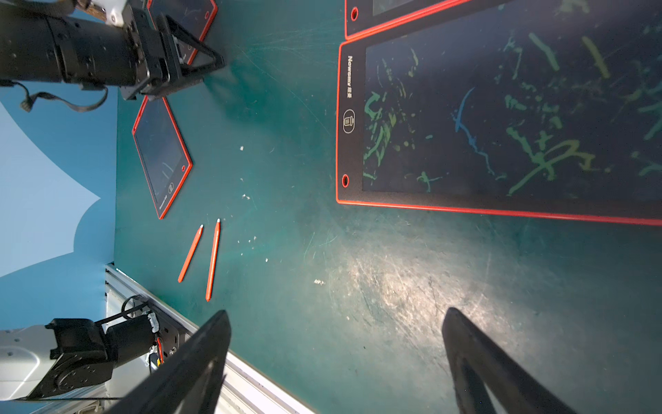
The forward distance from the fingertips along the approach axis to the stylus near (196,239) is 24 centimeters.
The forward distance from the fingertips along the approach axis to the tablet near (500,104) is 11 centimeters.
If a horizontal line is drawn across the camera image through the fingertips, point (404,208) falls above it.
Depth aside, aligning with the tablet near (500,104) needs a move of 11 centimeters right and 7 centimeters up.
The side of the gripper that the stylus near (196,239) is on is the left.
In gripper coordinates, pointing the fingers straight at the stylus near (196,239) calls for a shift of 22 centimeters left and 13 centimeters down.
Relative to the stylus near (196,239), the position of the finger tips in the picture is lower.
